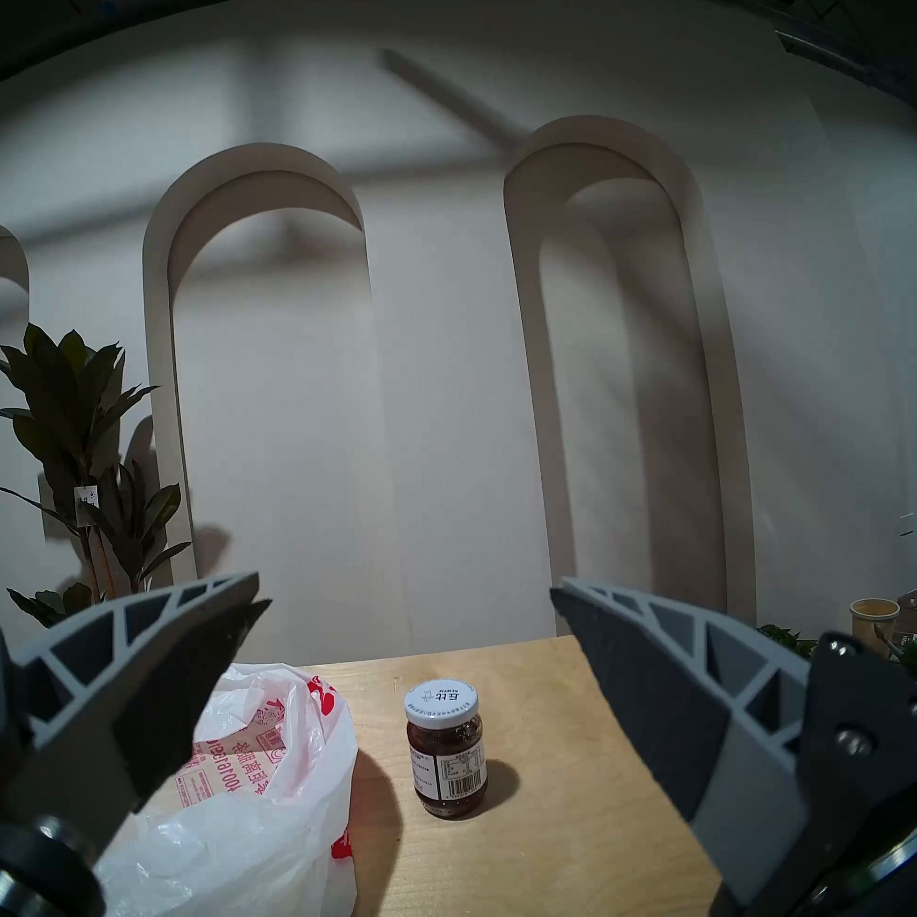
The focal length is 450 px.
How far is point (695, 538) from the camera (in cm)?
170.9
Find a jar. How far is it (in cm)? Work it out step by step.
Pixel: (445, 748)
Opposite edges: (439, 678), (453, 818)
Size in pixels = √((453 - 439)² + (818 - 678)²) = 141 px
Actual size ≈ 10.5 cm
Distance = focal length · actual size / size in pixels = 450 · 10.5 / 141 = 33.5 cm
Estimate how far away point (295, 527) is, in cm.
170.2
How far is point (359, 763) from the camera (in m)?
0.39
